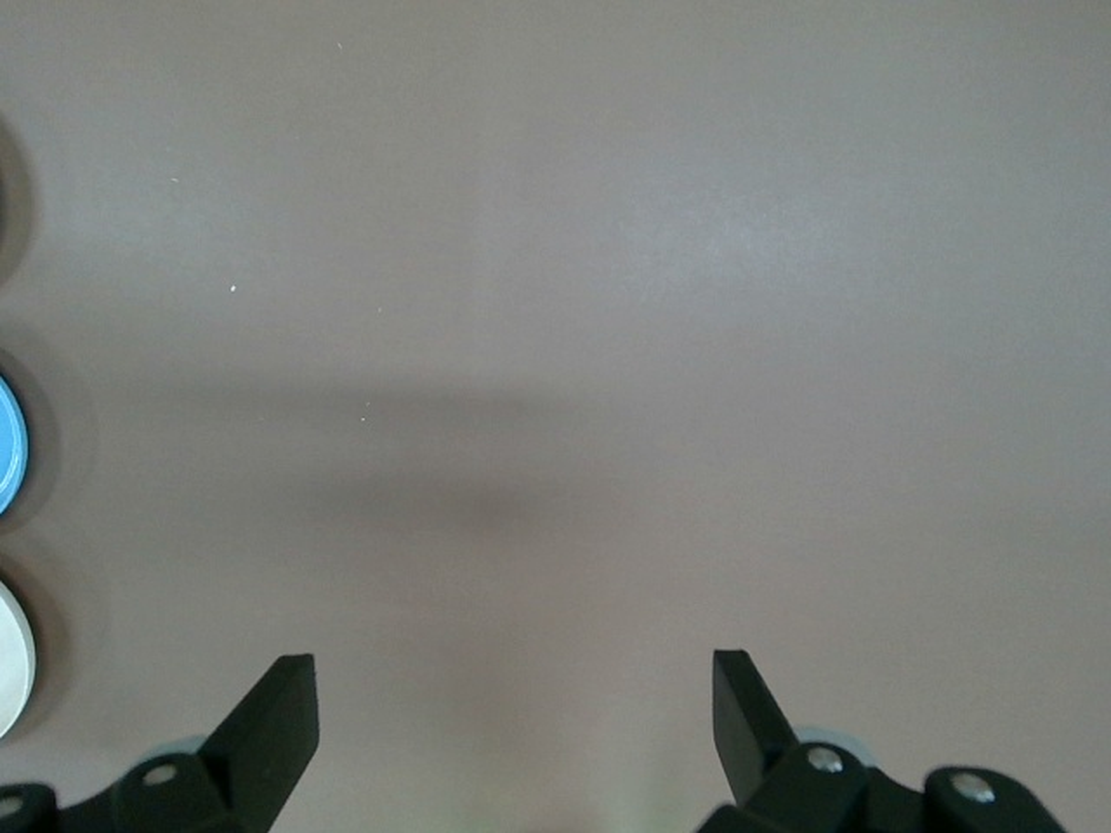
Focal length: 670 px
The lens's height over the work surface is 57 cm.
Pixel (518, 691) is 0 cm above the work surface.
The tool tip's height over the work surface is 42 cm.
